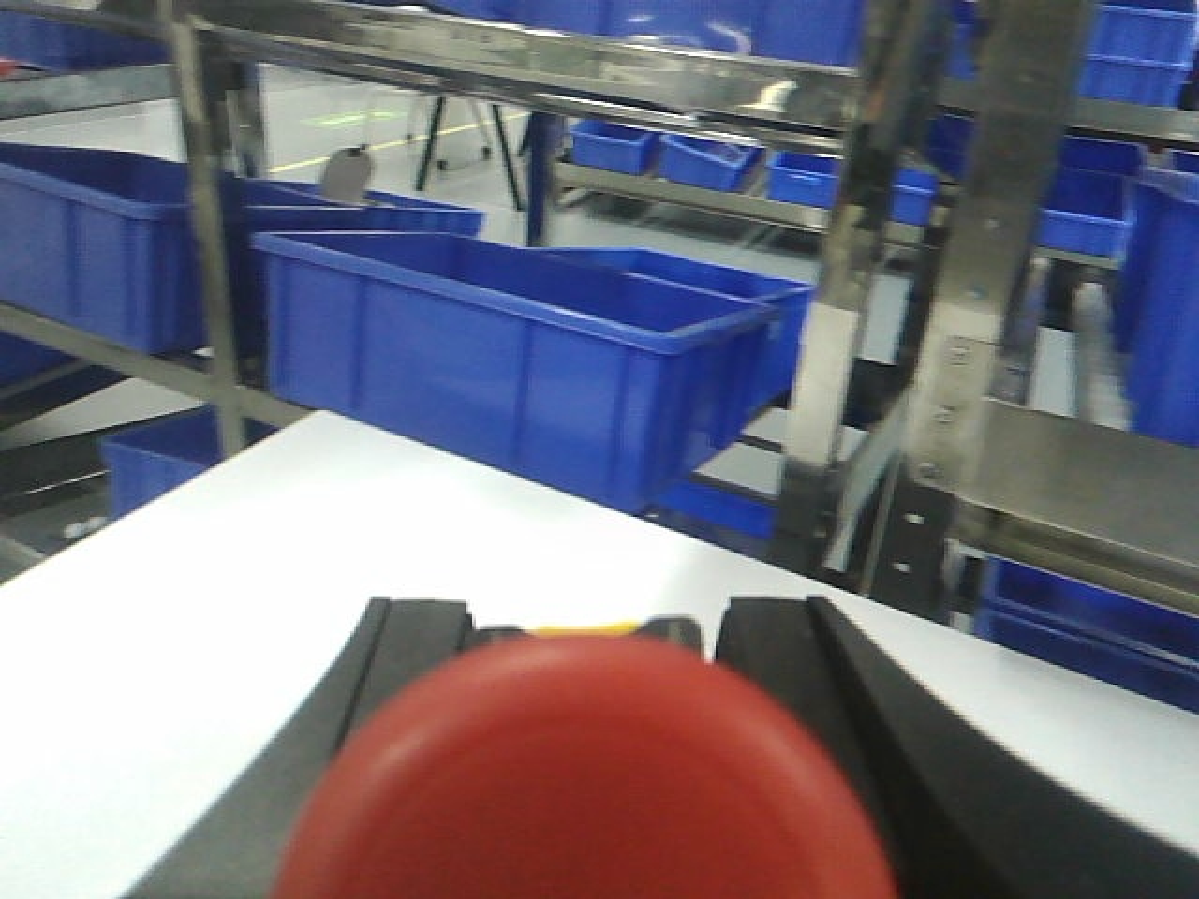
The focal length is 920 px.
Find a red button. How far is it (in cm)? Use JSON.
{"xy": [585, 796], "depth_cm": 6.8}
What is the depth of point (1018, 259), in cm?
65.6
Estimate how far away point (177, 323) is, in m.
1.076
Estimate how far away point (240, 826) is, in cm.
7.6
